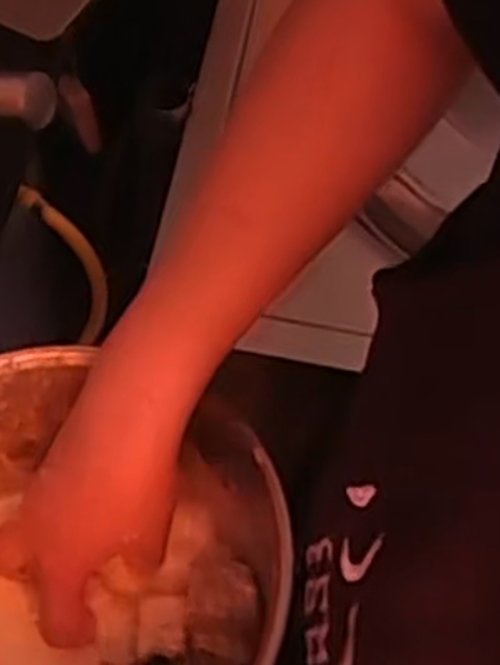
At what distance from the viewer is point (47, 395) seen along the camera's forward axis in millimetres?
516

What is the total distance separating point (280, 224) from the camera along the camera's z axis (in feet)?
1.397

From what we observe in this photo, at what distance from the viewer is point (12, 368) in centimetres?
50.0

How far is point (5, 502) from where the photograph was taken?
56.4 cm

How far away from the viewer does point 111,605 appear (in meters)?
0.519

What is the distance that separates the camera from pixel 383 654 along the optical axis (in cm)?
30.3

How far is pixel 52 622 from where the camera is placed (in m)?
0.498

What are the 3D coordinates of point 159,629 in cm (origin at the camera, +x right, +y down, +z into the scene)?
(-4.4, 13.8, 50.5)

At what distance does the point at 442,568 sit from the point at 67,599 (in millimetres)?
255

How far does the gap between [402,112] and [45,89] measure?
0.222 metres

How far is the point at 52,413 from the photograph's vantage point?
0.530 metres

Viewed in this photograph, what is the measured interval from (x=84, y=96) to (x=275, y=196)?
3.308 feet

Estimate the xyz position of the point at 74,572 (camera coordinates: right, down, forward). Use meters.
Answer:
(-0.082, 0.109, 0.485)

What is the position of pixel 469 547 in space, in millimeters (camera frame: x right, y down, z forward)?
(57, 55, 283)

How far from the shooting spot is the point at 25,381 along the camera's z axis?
506 millimetres
